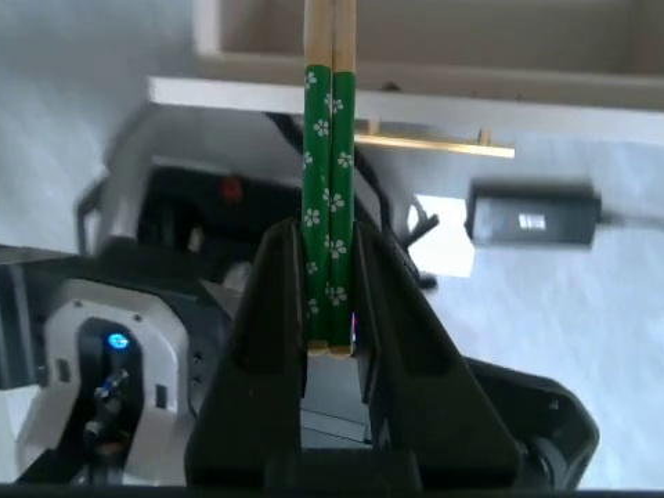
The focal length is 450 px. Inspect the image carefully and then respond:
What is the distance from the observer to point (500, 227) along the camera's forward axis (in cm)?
83.7

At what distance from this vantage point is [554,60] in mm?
429

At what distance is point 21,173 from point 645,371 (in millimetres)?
1382

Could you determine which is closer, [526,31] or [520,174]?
[526,31]

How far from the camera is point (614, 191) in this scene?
0.806 m

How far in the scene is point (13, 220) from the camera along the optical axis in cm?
103.0

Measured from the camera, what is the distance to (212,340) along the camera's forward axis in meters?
0.388

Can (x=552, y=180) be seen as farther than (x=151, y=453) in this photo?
Yes

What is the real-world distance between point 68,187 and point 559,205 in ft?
3.253

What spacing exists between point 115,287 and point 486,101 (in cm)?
33.5

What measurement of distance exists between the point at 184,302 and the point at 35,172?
82.2 centimetres

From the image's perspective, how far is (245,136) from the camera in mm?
838

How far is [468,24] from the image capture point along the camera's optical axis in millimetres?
430

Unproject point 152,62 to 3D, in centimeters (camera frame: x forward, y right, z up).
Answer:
(82.4, -33.9, 35.2)

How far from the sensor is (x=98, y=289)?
0.385 m

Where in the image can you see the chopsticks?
(329, 180)

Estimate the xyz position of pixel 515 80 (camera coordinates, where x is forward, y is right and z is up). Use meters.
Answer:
(0.315, 0.122, 0.113)
